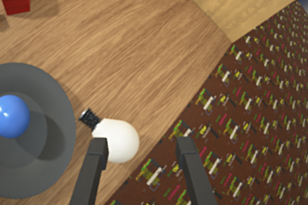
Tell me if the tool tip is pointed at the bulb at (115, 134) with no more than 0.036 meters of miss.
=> No
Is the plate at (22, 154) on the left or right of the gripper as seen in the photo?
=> left
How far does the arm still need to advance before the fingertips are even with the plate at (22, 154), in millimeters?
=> 85
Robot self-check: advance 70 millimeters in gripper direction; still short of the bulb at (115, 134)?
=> Yes
